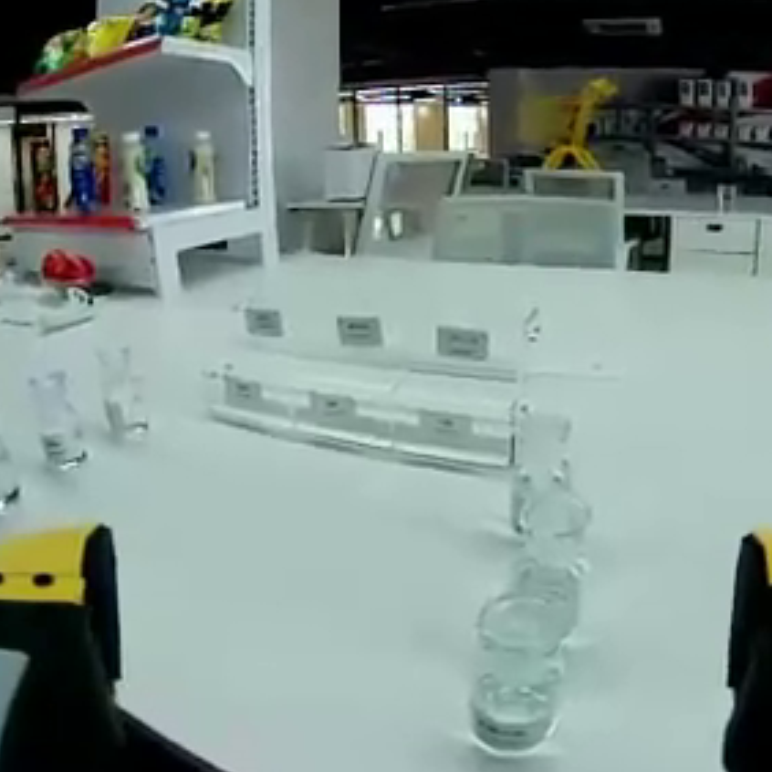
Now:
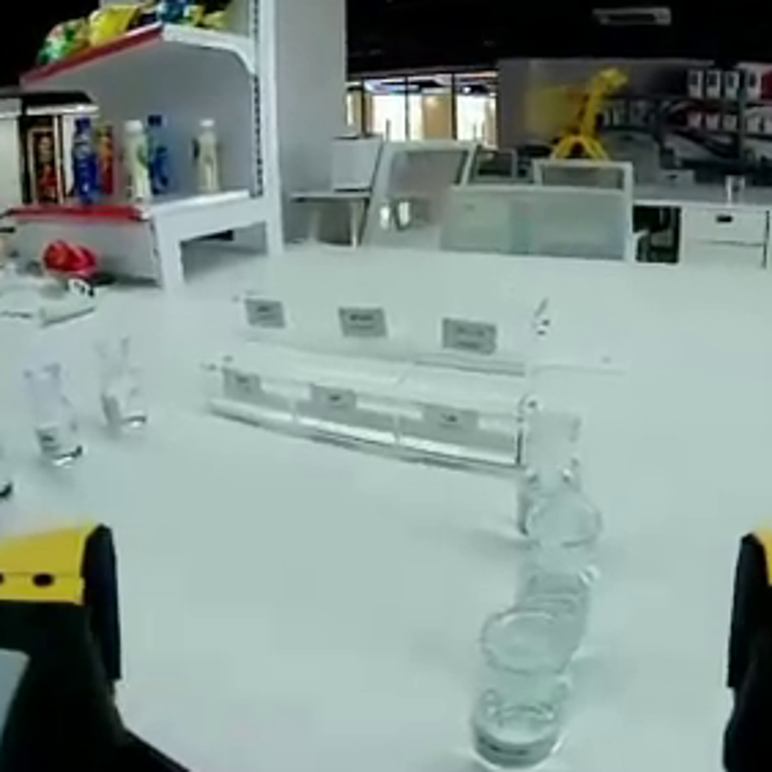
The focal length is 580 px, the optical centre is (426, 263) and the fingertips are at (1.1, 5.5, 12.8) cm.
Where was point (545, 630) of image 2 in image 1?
[538, 615]
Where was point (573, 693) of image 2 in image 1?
[566, 679]
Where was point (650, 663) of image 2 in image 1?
[642, 654]
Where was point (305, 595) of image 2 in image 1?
[307, 592]
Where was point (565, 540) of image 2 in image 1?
[556, 531]
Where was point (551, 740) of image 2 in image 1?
[546, 723]
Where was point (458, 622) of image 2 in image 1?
[455, 612]
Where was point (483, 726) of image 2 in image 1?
[481, 709]
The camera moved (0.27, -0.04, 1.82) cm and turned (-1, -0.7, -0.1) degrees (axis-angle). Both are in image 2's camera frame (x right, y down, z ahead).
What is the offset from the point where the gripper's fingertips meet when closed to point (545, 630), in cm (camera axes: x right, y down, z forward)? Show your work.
In image 1: (538, 615)
Lens distortion: too large to triangulate
Estimated depth ≈ 19.0 cm
Right of the camera ≈ 4.7 cm
Down from the camera ≈ 14.4 cm
Offset = (right, down, depth) - fingertips = (4.7, 14.4, 19.0) - (1.1, 5.5, 12.8) = (3.6, 8.9, 6.2) cm
Would the fingertips close on that exact spot? no
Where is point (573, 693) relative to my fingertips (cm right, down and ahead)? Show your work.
In image 1: (566, 679)
Lens distortion: too large to triangulate
Estimated depth ≈ 23.5 cm
Right of the camera ≈ 7.7 cm
Down from the camera ≈ 22.6 cm
Offset = (right, down, depth) - fingertips = (7.7, 22.6, 23.5) - (1.1, 5.5, 12.8) = (6.6, 17.1, 10.7) cm
Would the fingertips close on that exact spot? no
